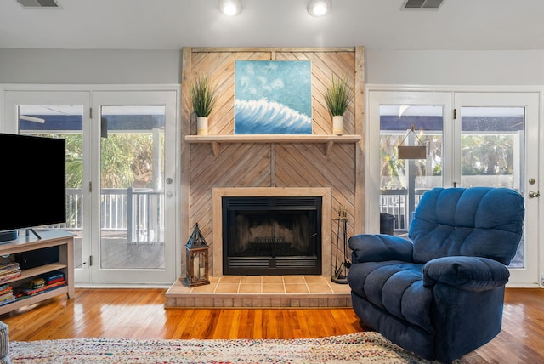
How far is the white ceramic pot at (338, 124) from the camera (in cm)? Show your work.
Edges: (338, 115), (337, 135)
True span: about 18.9 cm
Apparent span = sqrt((338 - 337)^2 + (135 - 115)^2) = 20 px
Focal length: about 310 px
Distance from the camera = focal length * true span / apparent span = 310 * 18.9 / 20 = 292.9 cm
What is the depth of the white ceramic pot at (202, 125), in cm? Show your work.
Edges: (202, 116), (202, 135)
True span: about 18.4 cm
Apparent span = 135 - 116 = 19 px
Distance from the camera = focal length * true span / apparent span = 310 * 18.4 / 19 = 300.2 cm
